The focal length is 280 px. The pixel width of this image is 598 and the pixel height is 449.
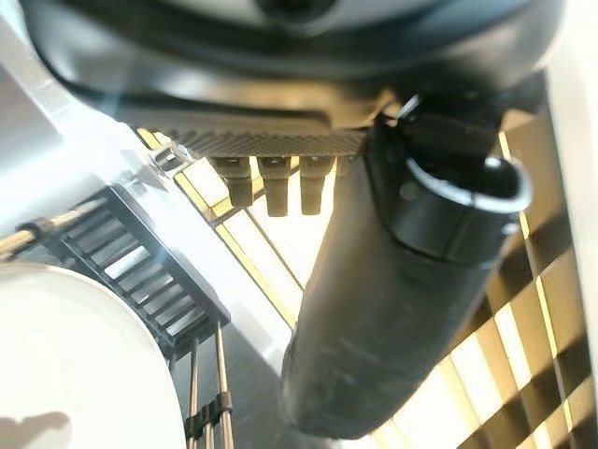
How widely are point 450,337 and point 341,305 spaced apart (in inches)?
1.02

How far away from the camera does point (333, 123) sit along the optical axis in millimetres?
60

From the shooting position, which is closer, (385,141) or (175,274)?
(385,141)

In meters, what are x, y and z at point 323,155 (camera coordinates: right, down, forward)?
(0.003, -0.022, 0.080)

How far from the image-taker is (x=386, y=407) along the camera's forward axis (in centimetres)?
7.8

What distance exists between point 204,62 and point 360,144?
0.041 meters

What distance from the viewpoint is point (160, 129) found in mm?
64

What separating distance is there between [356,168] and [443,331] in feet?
0.133

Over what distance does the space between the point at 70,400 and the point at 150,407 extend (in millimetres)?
55

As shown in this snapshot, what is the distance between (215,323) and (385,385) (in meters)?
0.369

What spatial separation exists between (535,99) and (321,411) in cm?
9.2

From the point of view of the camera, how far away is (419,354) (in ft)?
0.218

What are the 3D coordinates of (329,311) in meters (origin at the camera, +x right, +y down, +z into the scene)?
(0.004, 0.019, 0.068)

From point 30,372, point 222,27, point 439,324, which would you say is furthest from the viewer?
point 30,372

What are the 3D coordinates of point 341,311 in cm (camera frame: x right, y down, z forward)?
(0.7, 1.8, 6.6)

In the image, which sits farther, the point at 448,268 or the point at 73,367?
the point at 73,367

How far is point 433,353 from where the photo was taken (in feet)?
0.218

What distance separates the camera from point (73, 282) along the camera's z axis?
170 millimetres

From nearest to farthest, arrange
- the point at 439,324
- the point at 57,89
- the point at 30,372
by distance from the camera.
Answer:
1. the point at 439,324
2. the point at 30,372
3. the point at 57,89

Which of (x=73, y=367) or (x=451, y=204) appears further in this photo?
(x=73, y=367)

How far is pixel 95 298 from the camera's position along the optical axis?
182mm

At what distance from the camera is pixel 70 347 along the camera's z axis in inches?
6.40

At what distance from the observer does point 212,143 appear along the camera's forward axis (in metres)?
0.073
